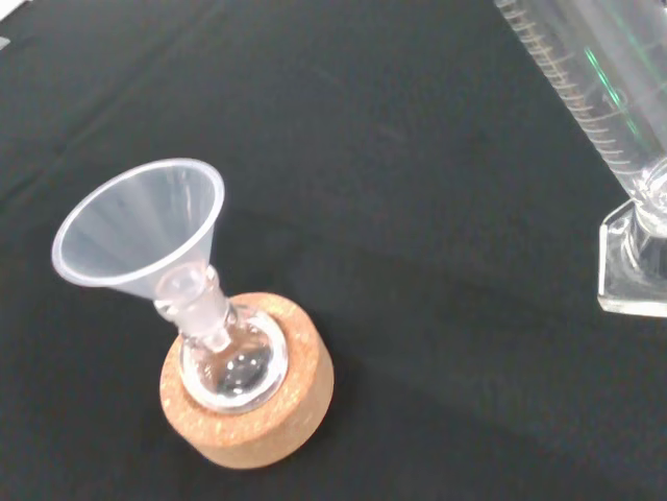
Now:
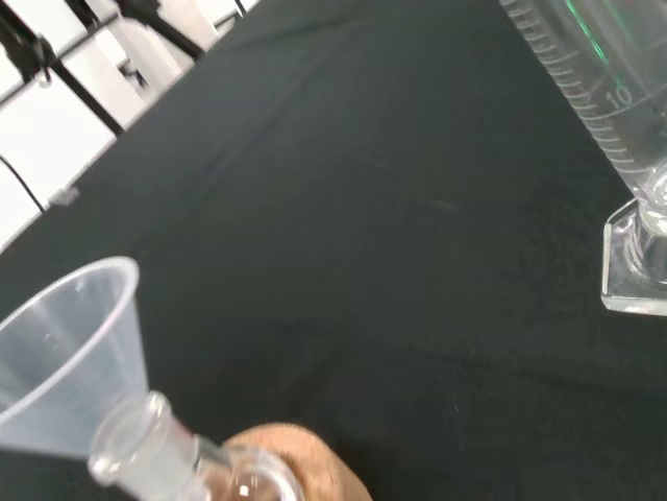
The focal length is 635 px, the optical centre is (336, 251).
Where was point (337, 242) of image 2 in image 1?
[296, 145]
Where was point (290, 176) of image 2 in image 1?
[248, 71]
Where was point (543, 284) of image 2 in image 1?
[466, 209]
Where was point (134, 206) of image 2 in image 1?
[79, 67]
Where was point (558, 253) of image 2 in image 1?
[479, 186]
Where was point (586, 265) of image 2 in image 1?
[499, 199]
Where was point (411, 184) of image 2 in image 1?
[364, 103]
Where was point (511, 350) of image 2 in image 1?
[437, 255]
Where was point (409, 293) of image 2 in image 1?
[360, 200]
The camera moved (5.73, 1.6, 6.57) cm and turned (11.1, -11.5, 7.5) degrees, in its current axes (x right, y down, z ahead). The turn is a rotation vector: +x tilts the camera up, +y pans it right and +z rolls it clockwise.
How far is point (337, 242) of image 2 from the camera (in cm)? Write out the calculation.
In image 1: (296, 145)
Lens distortion: small
With the camera's turn undone = (296, 145) rotated by (-11.1, 11.5, -7.5) degrees = (418, 266)
Disparity in x = 418 − 337 = 81 px
Pixels from centre = 418 − 336 = 82 px
Depth = (focal length × move right − pixels from centre × move ahead) ÷ disparity = (635 × 5.73 − 82 × 6.57) ÷ 81 = (3638.55 − 538.74) ÷ 81 = 3099.81 ÷ 81 = 38.3 cm
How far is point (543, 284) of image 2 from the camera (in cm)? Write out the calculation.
In image 1: (466, 209)
Lens distortion: small
With the camera's turn undone = (466, 209) rotated by (-11.1, 11.5, -7.5) degrees = (608, 307)
Disparity in x = 608 − 543 = 65 px
Pixels from centre = 608 − 336 = 272 px
Depth = (focal length × move right − pixels from centre × move ahead) ÷ disparity = (635 × 5.73 − 272 × 6.57) ÷ 65 = (3638.55 − 1787.04) ÷ 65 = 1851.51 ÷ 65 = 28.5 cm
